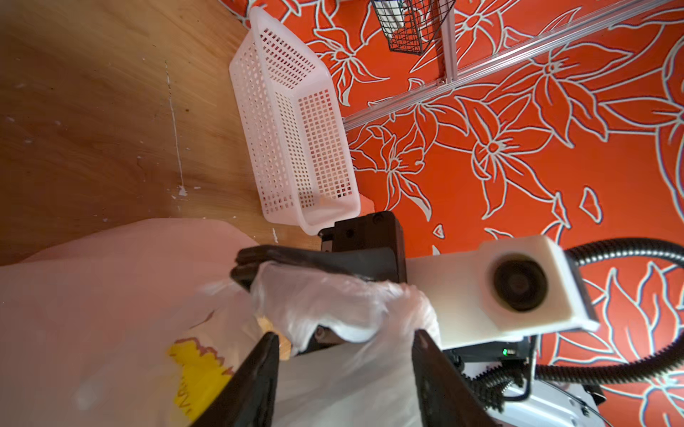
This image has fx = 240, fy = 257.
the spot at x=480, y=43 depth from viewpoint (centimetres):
66.8
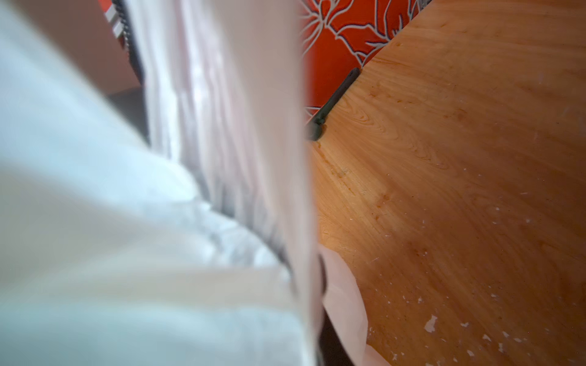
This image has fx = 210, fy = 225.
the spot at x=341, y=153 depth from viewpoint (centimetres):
46.1
